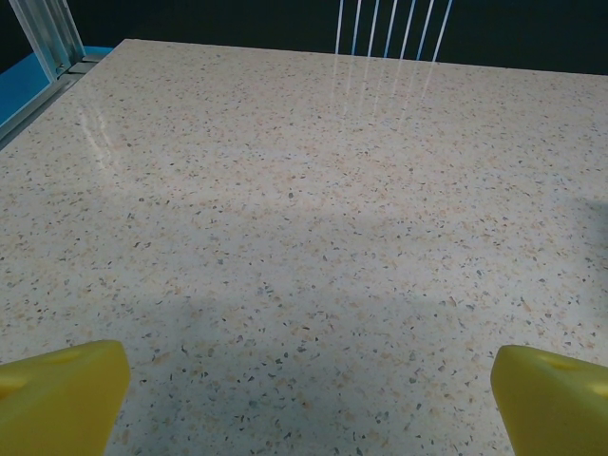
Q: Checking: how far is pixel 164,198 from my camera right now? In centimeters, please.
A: It's roughly 24.6 cm from the lens.
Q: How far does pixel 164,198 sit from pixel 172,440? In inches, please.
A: About 5.9 in apart.
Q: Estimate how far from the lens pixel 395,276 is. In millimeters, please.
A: 210 mm, roughly.
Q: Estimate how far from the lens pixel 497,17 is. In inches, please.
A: Looks like 15.0 in.
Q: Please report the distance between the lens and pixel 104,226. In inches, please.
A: Its depth is about 8.9 in.
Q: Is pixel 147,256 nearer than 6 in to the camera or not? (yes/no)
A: no
